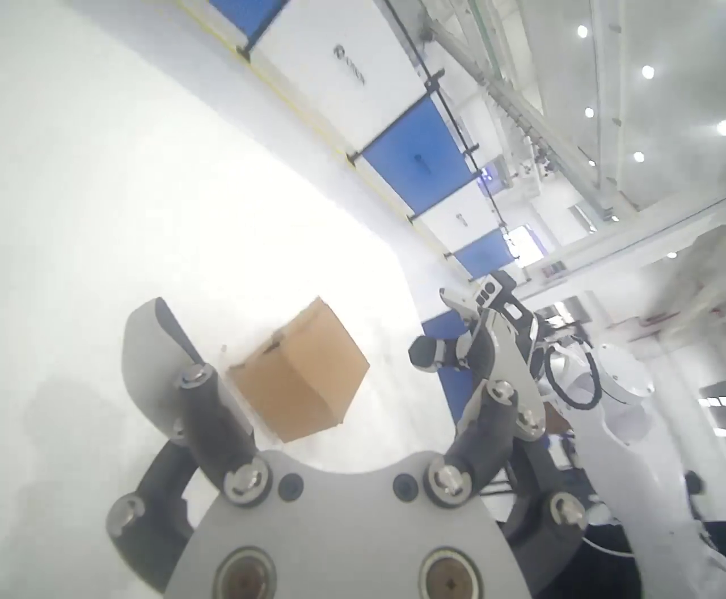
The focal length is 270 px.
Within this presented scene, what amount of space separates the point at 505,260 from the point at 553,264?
1012mm

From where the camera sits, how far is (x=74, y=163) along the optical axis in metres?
0.22

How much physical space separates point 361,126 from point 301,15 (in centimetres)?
109.2

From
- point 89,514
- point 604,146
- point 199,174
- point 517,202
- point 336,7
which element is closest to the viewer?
point 89,514

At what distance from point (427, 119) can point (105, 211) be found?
11.312 feet

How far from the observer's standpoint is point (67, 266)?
0.609ft

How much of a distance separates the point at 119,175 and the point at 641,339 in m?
8.65

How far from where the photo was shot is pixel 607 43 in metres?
3.41

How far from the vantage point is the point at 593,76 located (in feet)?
13.23

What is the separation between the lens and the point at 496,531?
0.05 meters

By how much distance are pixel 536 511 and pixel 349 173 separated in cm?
338.4

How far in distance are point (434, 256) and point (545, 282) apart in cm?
276.3

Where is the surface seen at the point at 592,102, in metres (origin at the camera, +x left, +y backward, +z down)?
(-4.257, -4.372, -3.482)

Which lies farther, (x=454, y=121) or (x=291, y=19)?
(x=454, y=121)

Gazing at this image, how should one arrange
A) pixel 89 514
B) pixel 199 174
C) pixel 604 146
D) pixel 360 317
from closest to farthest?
pixel 89 514 → pixel 199 174 → pixel 360 317 → pixel 604 146

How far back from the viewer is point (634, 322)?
578.8cm

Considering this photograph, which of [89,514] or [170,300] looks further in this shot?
[170,300]

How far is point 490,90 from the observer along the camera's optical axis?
482.9 cm

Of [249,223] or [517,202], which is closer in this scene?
[249,223]

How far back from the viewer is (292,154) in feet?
7.34

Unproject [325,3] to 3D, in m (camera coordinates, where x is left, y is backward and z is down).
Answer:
(0.227, -2.082, -2.455)

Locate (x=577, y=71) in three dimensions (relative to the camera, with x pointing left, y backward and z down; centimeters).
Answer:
(-385.0, -418.3, -388.8)

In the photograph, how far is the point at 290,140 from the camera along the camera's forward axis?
2.31 m
